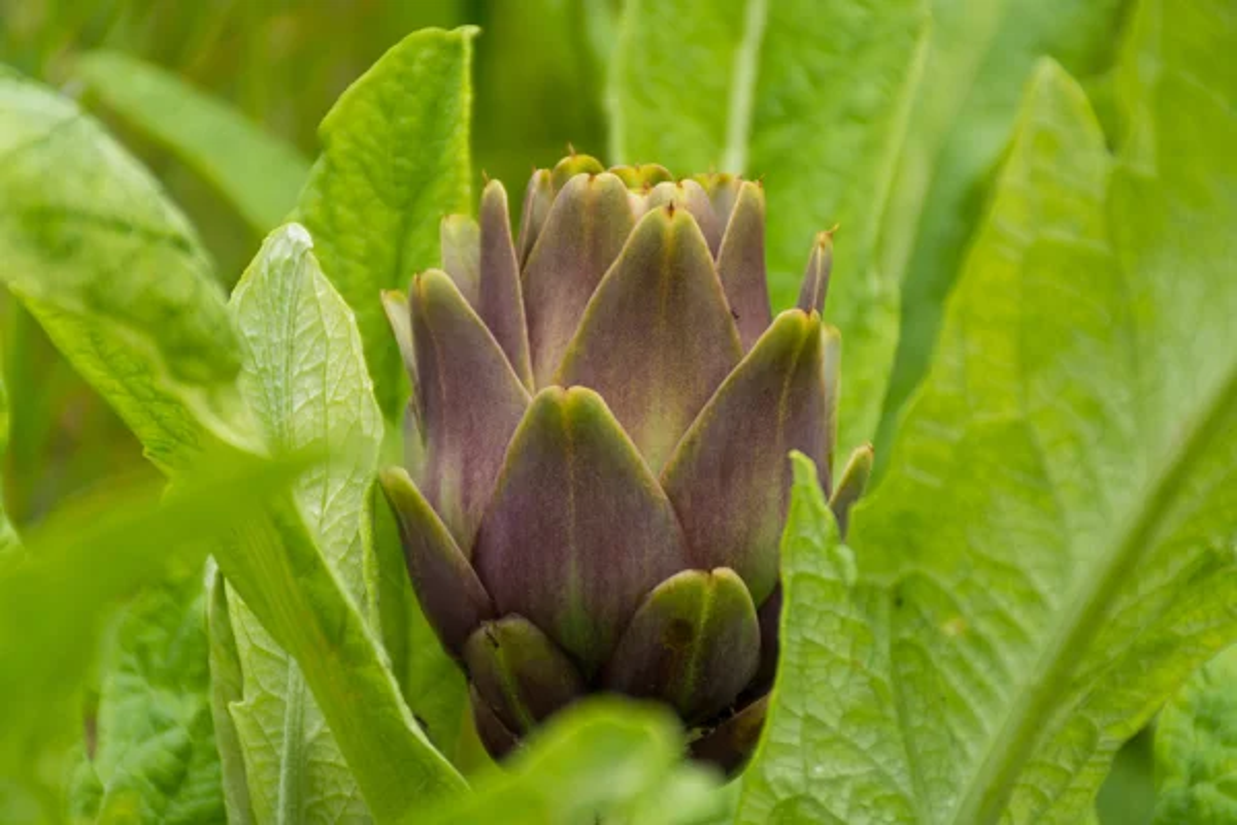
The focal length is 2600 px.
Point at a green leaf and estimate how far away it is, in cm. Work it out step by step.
Location: (392, 184)
Opposite edges: (388, 419), (421, 31)
Apparent size = sqrt((421 - 388)**2 + (419 - 31)**2) = 389 px
Actual size ~ 7.7 cm
Depth = focal length * actual size / apparent size = 2600 * 7.7 / 389 = 51.5 cm
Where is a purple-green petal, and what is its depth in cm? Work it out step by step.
Location: (755, 450)
Opposite edges: (708, 568), (807, 314)
Apparent size = sqrt((807 - 708)**2 + (568 - 314)**2) = 273 px
Actual size ~ 4.7 cm
Depth = focal length * actual size / apparent size = 2600 * 4.7 / 273 = 44.8 cm
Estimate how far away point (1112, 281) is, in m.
0.416
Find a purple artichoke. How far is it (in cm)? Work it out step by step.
Location: (609, 448)
Opposite edges: (600, 687), (621, 168)
Apparent size = sqrt((621 - 600)**2 + (687 - 168)**2) = 519 px
Actual size ~ 9.0 cm
Depth = focal length * actual size / apparent size = 2600 * 9.0 / 519 = 45.1 cm
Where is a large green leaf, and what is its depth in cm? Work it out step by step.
Location: (332, 510)
Opposite edges: (295, 819), (304, 229)
Apparent size = sqrt((304 - 295)**2 + (819 - 229)**2) = 590 px
Actual size ~ 10.4 cm
Depth = focal length * actual size / apparent size = 2600 * 10.4 / 590 = 45.8 cm
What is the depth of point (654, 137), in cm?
62.3
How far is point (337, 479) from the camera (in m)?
0.463
